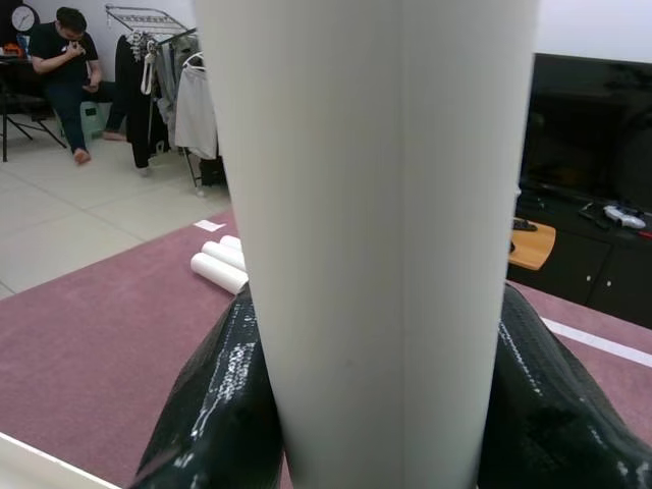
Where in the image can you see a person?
[61,61]

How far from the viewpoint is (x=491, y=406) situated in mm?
61

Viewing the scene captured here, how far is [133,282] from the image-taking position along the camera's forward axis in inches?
20.08

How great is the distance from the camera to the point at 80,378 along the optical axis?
37.2 centimetres

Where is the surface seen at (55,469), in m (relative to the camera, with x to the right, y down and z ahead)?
(-0.181, 0.150, 0.273)

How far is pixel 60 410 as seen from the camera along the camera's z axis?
1.118 ft

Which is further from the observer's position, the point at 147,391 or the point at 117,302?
the point at 117,302

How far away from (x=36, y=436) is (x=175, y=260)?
0.275m

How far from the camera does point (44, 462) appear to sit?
277 millimetres

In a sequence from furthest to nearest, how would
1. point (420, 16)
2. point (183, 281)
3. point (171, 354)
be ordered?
point (183, 281)
point (171, 354)
point (420, 16)

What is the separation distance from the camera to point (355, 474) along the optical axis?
61mm

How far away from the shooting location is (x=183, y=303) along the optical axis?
480 millimetres

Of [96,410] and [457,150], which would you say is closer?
[457,150]

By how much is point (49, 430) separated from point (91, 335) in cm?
11.4

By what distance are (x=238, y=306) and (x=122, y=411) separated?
34.0 centimetres

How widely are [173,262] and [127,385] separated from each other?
21.6 centimetres

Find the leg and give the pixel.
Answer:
(367, 205)

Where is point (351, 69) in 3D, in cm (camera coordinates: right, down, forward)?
(0.3, -1.9, 4.6)

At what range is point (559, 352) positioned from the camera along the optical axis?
6.2cm
